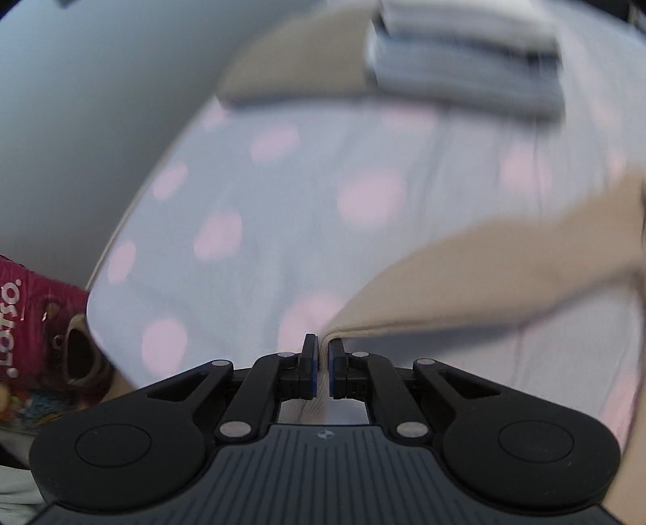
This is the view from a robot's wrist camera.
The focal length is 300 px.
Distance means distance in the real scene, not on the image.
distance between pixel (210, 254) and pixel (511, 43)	17.1 in
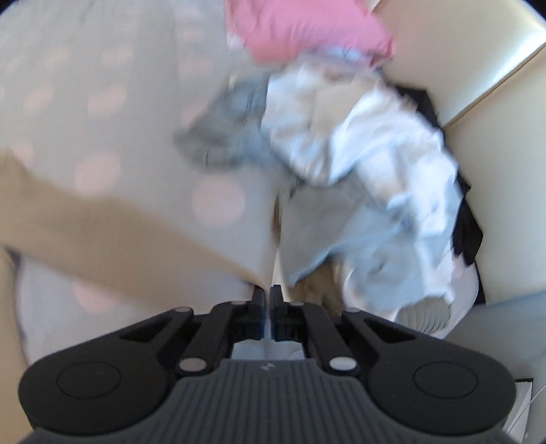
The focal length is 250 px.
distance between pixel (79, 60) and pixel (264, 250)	21.5 in
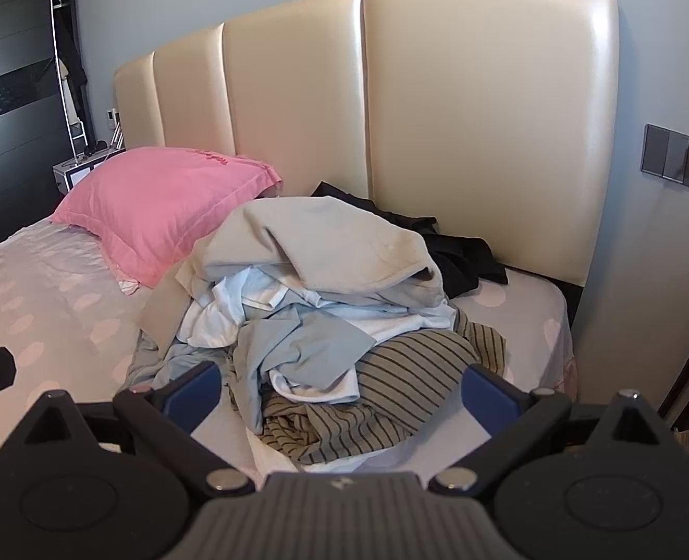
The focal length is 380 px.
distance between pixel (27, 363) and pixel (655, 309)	48.6 in
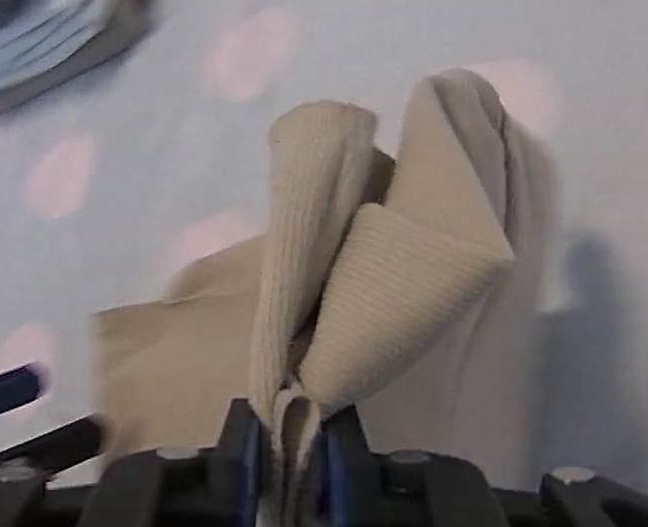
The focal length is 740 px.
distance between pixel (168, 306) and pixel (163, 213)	3.5 in
